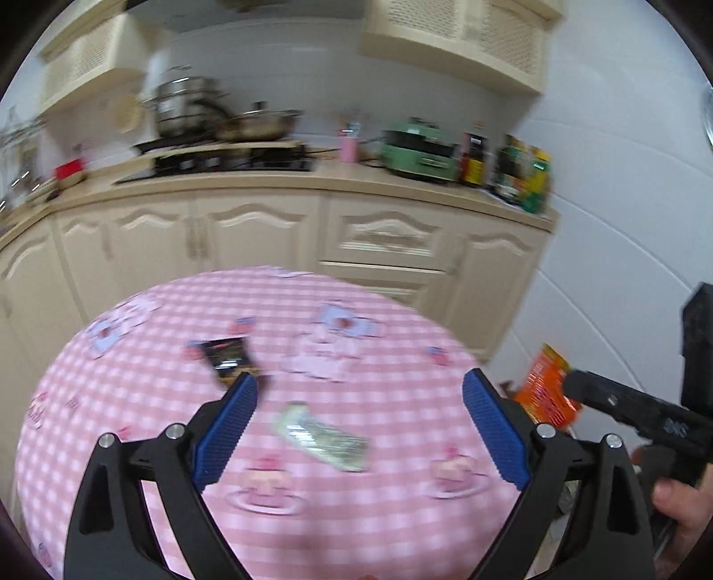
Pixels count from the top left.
- larger camera distance point (267, 495) or point (137, 200): point (137, 200)
- distance from point (267, 495) to point (137, 200) (inches): 36.1
- camera range to point (370, 137) (inches): 43.0
- distance from point (471, 519) to point (544, 408) (inches): 31.8
